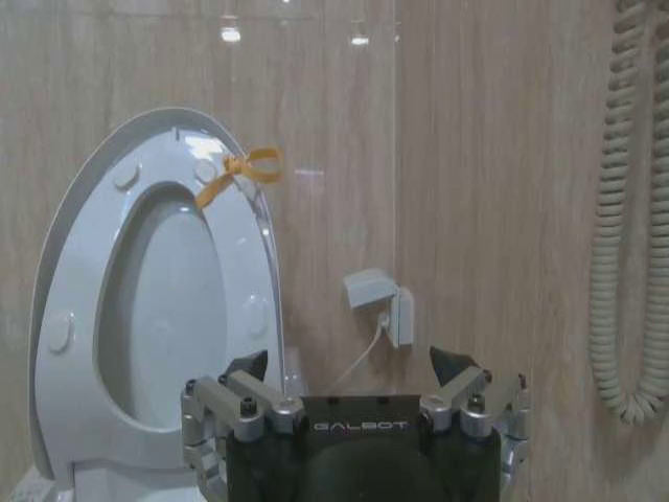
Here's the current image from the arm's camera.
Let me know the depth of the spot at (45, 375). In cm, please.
50.6 centimetres.
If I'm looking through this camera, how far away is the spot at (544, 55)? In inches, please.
Around 14.5 inches.
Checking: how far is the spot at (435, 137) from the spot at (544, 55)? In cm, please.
That's roughly 28.2 centimetres.
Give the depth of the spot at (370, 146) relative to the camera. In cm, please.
The camera is 88.6 centimetres from the spot at (370, 146).
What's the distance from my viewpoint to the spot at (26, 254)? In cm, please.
It's 78.9 centimetres away.
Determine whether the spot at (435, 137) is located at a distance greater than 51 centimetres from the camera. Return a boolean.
True
